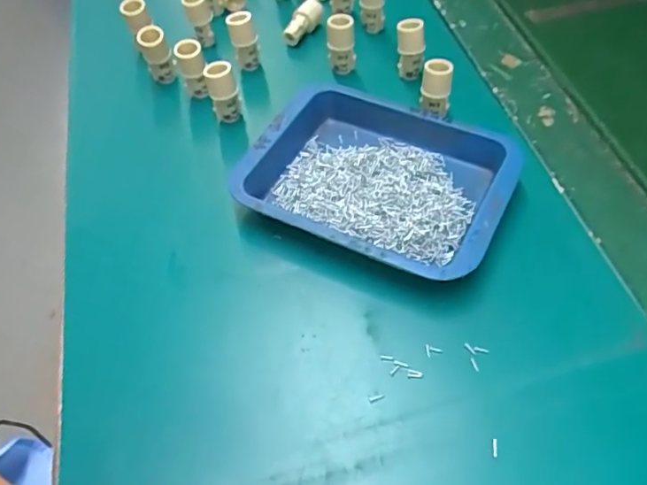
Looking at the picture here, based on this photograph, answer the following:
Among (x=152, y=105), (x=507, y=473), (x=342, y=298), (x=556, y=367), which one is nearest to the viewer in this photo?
(x=507, y=473)

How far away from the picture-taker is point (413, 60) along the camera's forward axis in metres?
0.41

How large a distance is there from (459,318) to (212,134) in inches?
8.92

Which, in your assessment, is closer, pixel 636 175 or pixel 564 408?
pixel 564 408

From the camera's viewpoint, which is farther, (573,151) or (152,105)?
(152,105)

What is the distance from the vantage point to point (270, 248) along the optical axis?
34.7 centimetres

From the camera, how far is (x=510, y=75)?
41.9cm

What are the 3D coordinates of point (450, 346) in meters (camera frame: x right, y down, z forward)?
(0.067, 0.055, 0.293)

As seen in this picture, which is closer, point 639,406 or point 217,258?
point 639,406

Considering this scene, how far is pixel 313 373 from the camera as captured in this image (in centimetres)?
29.5

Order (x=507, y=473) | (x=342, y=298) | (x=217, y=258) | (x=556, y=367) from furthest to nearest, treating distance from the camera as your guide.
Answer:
(x=217, y=258) > (x=342, y=298) > (x=556, y=367) > (x=507, y=473)

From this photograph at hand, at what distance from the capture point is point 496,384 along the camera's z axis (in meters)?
0.28

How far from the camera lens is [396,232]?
1.078 ft

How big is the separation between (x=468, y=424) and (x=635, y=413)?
0.08 meters

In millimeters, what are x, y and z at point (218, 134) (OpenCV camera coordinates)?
(-77, -78, 412)

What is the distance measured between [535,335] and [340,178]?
0.490 feet

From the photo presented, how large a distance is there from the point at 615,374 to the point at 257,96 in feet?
1.05

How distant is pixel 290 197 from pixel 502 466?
19.5 centimetres

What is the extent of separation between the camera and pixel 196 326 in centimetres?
32.5

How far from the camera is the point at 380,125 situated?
38.7cm

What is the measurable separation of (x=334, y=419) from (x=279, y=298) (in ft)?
0.26

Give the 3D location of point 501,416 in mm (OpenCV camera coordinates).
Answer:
(87, 85, 272)

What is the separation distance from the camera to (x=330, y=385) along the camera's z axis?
28.9cm
